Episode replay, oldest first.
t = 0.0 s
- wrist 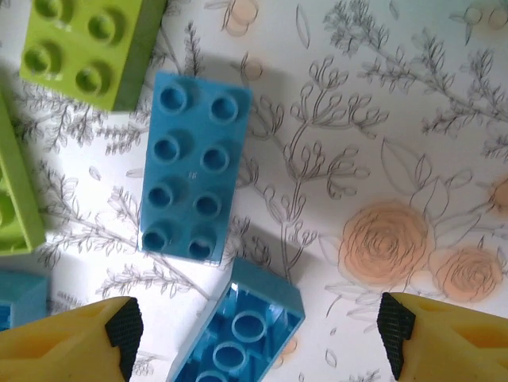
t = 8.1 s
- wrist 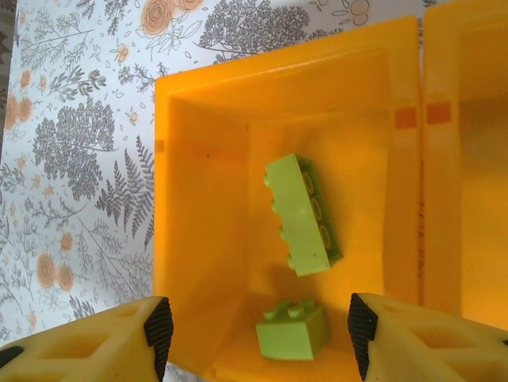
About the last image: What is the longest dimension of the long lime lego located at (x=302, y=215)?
Approx. 6.3 cm
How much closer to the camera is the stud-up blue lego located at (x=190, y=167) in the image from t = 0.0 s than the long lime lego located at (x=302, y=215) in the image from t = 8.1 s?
6.1 cm
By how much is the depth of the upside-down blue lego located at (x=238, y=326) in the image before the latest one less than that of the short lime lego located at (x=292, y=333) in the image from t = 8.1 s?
4.4 cm
